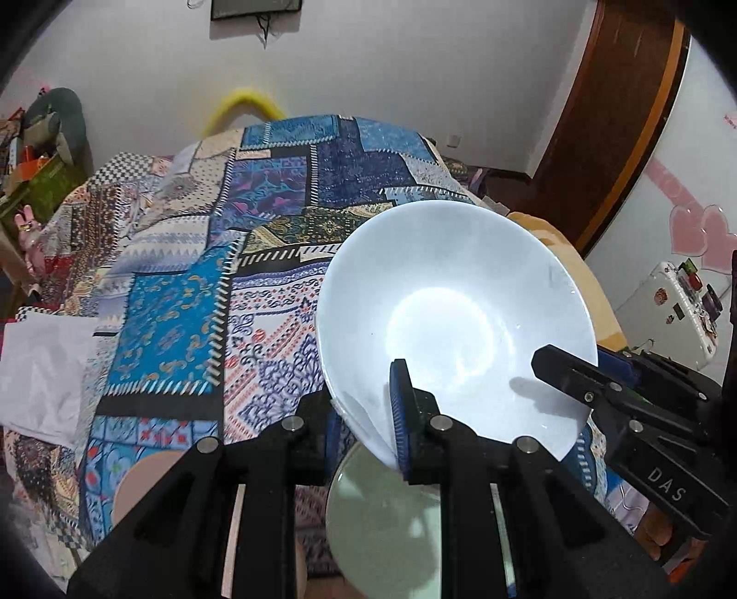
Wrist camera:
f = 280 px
Input: Please report how much more distance separates the camera from point (566, 98) than from point (431, 455).
Output: 119.2cm
Input: Using depth, how far is point (508, 359) from point (364, 514)?
Output: 14.8cm
Input: How far is point (475, 164) from me, looking through this camera?
Output: 174.0cm
